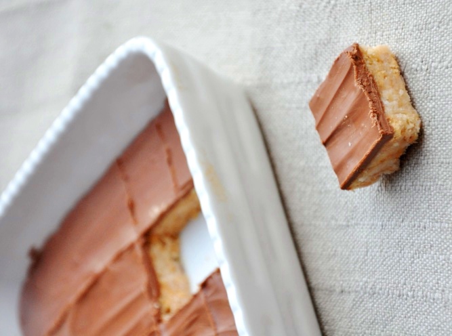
I need to know if the dessert bar piece at <364, 115> is closer than 20 in to the camera.
Answer: yes
The spot at pixel <199, 266>: more than 30 in from the lens or not?
Answer: no
Calculate the distance from the dessert bar piece at <364, 115> to the spot at pixel <199, 266>. In inches, please.
Answer: Around 4.6 in, point to point.
How far away does the spot at pixel <390, 11> sit from the point where this was shot (inches)?
Answer: I'd estimate 10.6 in.
Give the depth of the spot at pixel <313, 248> relative to the camera. In inches, please.
Answer: About 11.8 in from the camera.
